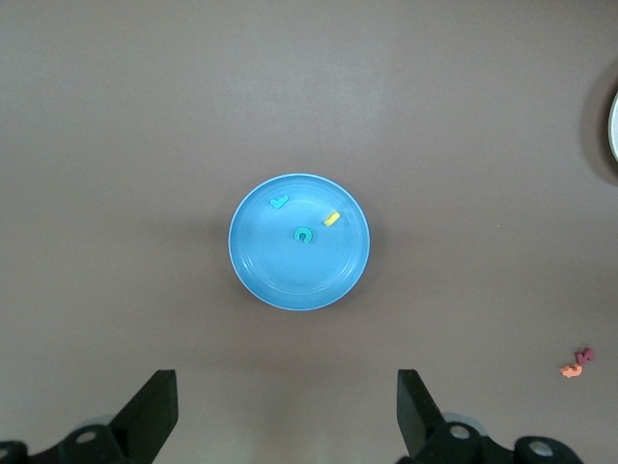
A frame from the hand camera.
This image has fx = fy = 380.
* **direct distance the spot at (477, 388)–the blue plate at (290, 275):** 364 mm.
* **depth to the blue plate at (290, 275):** 555 mm.
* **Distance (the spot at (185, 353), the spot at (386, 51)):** 529 mm.
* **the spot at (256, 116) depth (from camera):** 511 mm.
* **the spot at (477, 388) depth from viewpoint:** 611 mm.
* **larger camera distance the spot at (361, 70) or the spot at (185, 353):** The spot at (185, 353).
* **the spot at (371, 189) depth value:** 536 mm.
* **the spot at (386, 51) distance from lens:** 496 mm.
